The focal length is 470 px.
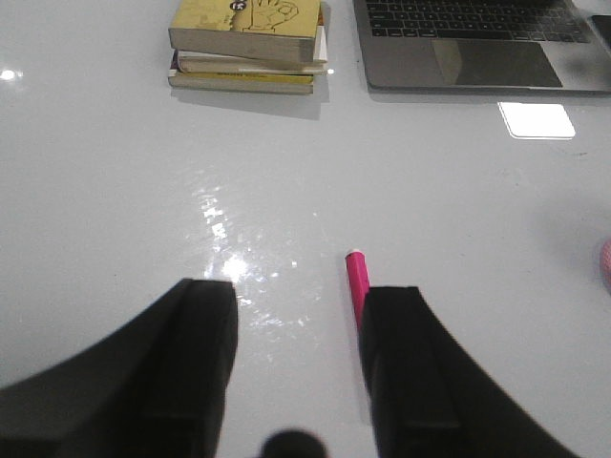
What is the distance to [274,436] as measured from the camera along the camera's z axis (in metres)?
0.305

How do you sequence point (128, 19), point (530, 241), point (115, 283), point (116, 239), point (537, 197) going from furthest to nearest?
point (128, 19)
point (537, 197)
point (530, 241)
point (116, 239)
point (115, 283)

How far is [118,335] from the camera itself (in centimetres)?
8.8

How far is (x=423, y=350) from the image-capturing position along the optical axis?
0.091 metres

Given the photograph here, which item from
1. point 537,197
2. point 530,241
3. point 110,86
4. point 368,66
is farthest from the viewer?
point 368,66

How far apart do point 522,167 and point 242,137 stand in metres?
0.278

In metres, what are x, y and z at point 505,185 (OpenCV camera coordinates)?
(0.190, -0.021, 0.449)

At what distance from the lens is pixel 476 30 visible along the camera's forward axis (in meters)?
0.587

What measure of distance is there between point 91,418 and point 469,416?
0.055 meters

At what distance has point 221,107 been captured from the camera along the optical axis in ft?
1.600

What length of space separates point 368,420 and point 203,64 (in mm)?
369

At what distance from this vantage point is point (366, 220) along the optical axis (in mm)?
413

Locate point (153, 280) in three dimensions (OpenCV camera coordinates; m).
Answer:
(-0.119, 0.056, 0.364)

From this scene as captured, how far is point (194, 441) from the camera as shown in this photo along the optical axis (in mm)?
78

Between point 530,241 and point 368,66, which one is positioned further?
point 368,66

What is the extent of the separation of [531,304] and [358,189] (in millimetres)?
171

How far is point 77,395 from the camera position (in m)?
0.068

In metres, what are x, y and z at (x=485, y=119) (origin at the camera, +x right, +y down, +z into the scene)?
(0.191, -0.094, 0.503)

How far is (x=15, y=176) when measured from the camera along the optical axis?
1.365 ft

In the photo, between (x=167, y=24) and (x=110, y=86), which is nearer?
(x=110, y=86)

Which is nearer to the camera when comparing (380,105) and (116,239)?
(116,239)

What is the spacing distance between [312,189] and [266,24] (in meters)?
0.176

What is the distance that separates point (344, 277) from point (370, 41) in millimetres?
316
